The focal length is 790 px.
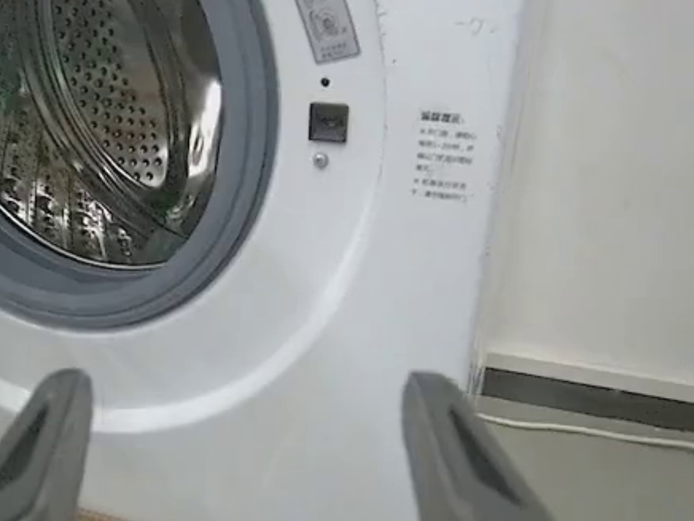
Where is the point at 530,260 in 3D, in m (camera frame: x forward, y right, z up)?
(0.999, 0.219, -0.002)

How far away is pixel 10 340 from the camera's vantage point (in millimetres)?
576

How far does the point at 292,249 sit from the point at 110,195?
449mm

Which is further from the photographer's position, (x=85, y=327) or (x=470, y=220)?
(x=85, y=327)

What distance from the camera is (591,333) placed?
101.2cm

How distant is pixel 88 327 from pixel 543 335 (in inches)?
25.30

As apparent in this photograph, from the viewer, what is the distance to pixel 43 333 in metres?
0.567

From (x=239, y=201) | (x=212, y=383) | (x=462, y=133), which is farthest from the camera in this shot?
(x=212, y=383)

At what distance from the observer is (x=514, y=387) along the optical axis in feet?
3.486

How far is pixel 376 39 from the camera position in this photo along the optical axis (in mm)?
431

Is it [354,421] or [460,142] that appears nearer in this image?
[460,142]

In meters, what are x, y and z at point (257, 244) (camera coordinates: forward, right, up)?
(0.495, -0.057, 0.010)

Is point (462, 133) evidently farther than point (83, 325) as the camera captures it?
No

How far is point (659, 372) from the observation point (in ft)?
3.304

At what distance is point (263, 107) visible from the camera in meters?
0.461

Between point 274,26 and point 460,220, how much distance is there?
14.7 cm

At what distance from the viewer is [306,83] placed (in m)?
0.450

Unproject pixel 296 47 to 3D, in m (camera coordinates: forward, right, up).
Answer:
(0.444, -0.029, 0.116)

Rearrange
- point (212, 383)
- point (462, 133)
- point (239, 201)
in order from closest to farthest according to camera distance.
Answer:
point (462, 133)
point (239, 201)
point (212, 383)

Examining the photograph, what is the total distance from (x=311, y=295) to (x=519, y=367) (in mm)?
617

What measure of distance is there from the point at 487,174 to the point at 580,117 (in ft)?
1.788

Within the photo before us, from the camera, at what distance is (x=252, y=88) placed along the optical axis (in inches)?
18.06

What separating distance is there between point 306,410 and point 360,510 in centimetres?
8.4
